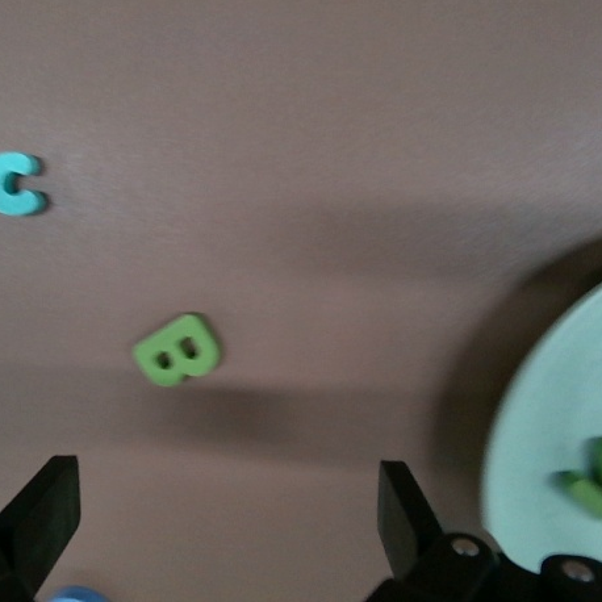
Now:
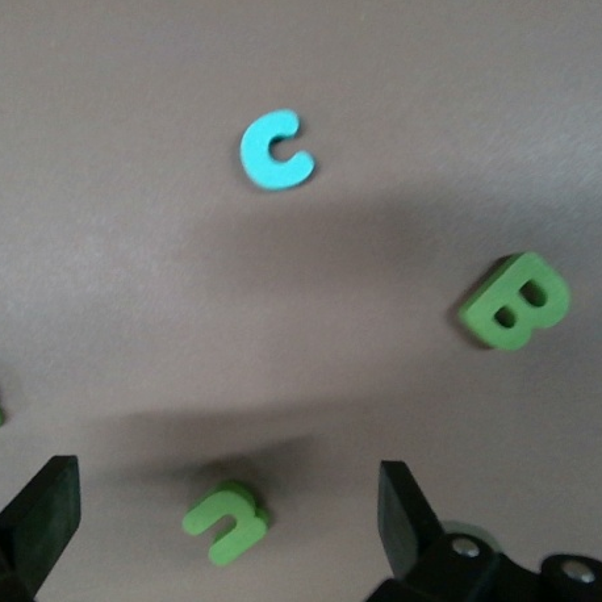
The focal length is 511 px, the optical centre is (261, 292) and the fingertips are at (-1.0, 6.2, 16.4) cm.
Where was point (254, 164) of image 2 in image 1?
out of view
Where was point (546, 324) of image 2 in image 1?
[195, 373]
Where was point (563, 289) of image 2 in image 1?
[212, 350]
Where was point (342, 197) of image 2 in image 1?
[60, 233]
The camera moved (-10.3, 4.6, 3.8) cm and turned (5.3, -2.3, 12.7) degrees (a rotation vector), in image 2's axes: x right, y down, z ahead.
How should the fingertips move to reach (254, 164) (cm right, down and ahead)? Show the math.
Match in image 1: out of view, so can't triangulate
Estimated depth ≈ 16.8 cm
Right of the camera = (x - centre x) * depth / focal length = (254 - 261) * 16.8 / 511 = -0.2 cm
Down from the camera = (y - centre y) * depth / focal length = (164 - 292) * 16.8 / 511 = -4.2 cm
From the fingertips = (right, down, depth) - fingertips = (-0.2, -4.2, 16.8) - (-1.0, 6.2, 16.4) = (0.8, -10.4, 0.4) cm
Is that point where the fingertips would close? no
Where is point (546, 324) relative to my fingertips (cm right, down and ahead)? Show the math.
Match in image 1: (195, 373)
Lens distortion: small
With the camera's turn undone = (195, 373) rotated by (-5.3, 2.3, -12.7) degrees = (239, 432)
Disparity in x = 239 - 546 = -307 px
Pixels from centre = 239 - 261 = -22 px
Depth = (focal length * move right - pixels from centre * move ahead) / disparity = (511 * (-10.3) - (-22) * 3.8) / (-307) = (-5263.3 - (-83.6)) / (-307) = -5179.7 / (-307) = 16.9 cm
Right of the camera = (x - centre x) * depth / focal length = (546 - 261) * 16.9 / 511 = 9.4 cm
Down from the camera = (y - centre y) * depth / focal length = (324 - 292) * 16.9 / 511 = 1.1 cm
From the fingertips = (right, down, depth) - fingertips = (9.4, 1.1, 16.9) - (-1.0, 6.2, 16.4) = (10.4, -5.1, 0.5) cm
Is that point where the fingertips would close? no
